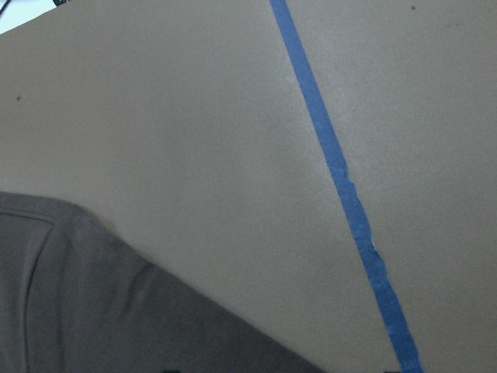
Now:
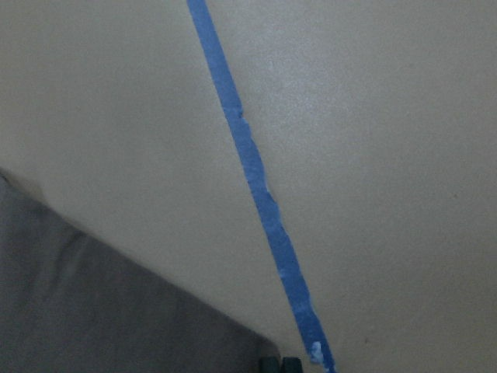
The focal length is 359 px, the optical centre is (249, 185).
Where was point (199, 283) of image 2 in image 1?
[308, 332]
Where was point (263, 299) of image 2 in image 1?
[371, 354]
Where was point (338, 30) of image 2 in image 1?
[441, 100]
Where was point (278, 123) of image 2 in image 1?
[383, 184]
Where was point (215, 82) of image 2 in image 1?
[321, 143]
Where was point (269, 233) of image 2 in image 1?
[377, 290]
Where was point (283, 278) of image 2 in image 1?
[391, 335]
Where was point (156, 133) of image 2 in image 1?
[266, 187]
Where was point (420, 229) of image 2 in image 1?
out of view
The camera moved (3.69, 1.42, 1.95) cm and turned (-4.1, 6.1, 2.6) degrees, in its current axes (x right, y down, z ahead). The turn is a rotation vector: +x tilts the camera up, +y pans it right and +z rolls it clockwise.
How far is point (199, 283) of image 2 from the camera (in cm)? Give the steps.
Same point in image 1: (308, 332)
Lens distortion: small
With the camera's turn undone = (308, 332) rotated by (4.1, -6.1, -2.6) degrees = (274, 299)
Shift in x = 274 − 199 = 75 px
Pixels from centre = 274 − 249 = 25 px
Depth = (focal length × move right − pixels from centre × move ahead) ÷ shift = (359 × 3.69 − 25 × 1.95) ÷ 75 = (1324.71 − 48.75) ÷ 75 = 1275.96 ÷ 75 = 17.0 cm
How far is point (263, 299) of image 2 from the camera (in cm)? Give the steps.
Same point in image 1: (371, 354)
Lens distortion: small
With the camera's turn undone = (371, 354) rotated by (4.1, -6.1, -2.6) degrees = (333, 315)
Shift in x = 333 − 263 = 70 px
Pixels from centre = 333 − 249 = 84 px
Depth = (focal length × move right − pixels from centre × move ahead) ÷ shift = (359 × 3.69 − 84 × 1.95) ÷ 70 = (1324.71 − 163.8) ÷ 70 = 1160.91 ÷ 70 = 16.6 cm
